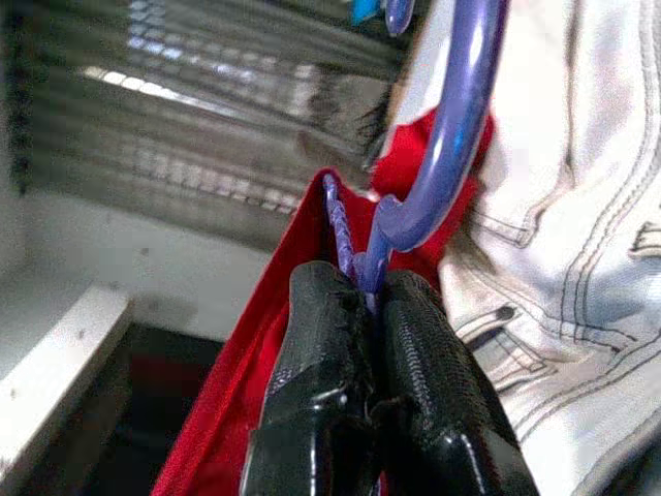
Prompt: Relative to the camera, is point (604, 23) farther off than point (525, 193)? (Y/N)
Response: N

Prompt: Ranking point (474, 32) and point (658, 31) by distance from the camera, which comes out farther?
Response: point (658, 31)

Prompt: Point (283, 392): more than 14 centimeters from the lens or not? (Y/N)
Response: N

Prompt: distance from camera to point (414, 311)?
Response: 7.4 centimeters

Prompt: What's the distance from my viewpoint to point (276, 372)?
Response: 6.5 centimeters

